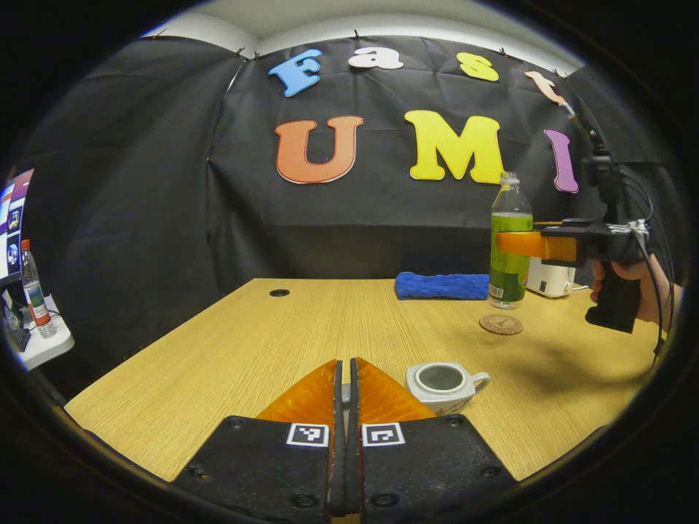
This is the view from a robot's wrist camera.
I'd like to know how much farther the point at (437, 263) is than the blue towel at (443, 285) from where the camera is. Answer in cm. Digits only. 13.5
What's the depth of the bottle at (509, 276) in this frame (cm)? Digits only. 21.8
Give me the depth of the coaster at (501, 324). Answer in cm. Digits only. 34.4
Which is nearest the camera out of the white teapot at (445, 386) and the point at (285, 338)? white teapot at (445, 386)
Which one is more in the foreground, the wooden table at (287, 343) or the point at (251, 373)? point at (251, 373)
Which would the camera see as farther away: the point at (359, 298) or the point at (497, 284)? point at (359, 298)
